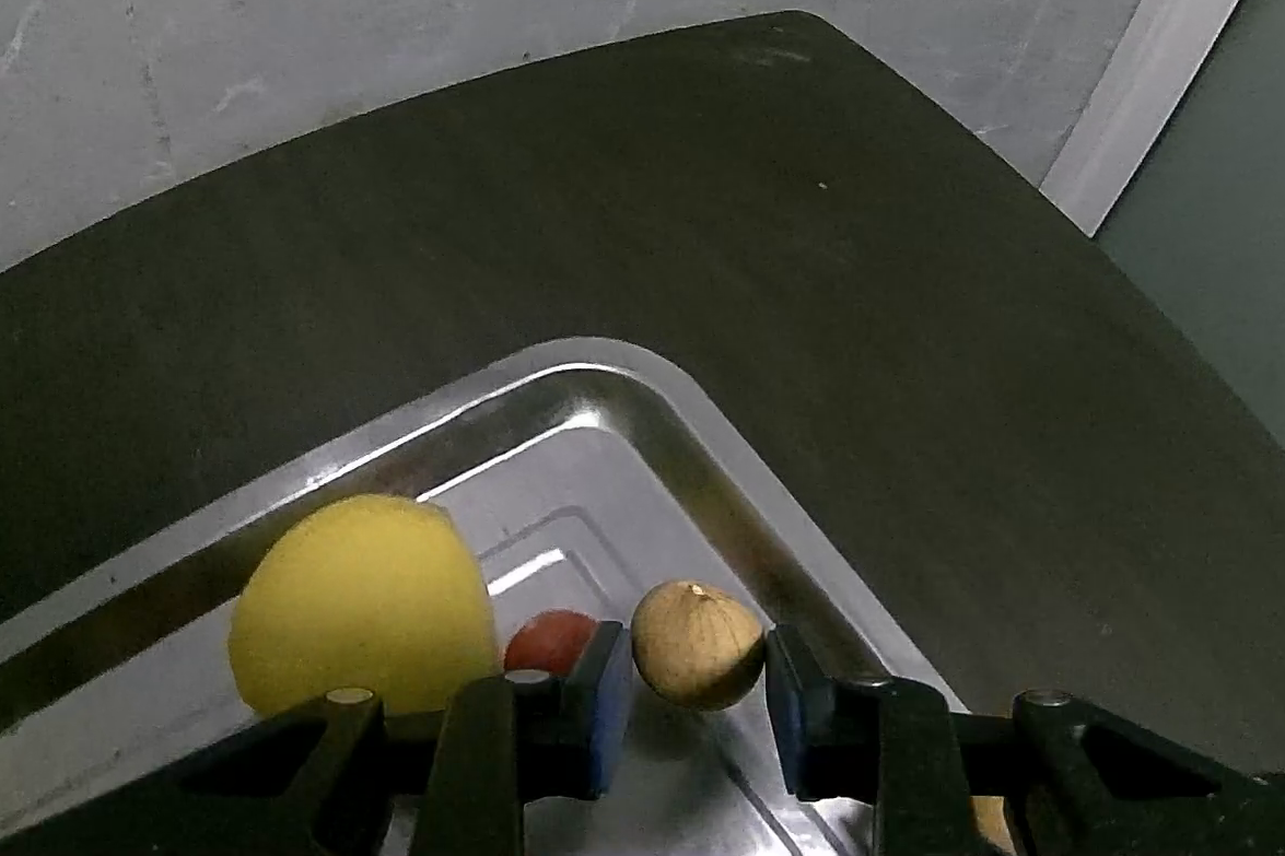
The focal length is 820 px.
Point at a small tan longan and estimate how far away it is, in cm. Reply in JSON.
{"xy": [697, 643], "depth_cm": 14.3}
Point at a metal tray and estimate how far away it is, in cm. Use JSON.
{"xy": [690, 408], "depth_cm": 23.0}
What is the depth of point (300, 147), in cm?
28.7
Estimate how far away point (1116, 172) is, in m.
0.77
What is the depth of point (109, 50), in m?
0.21
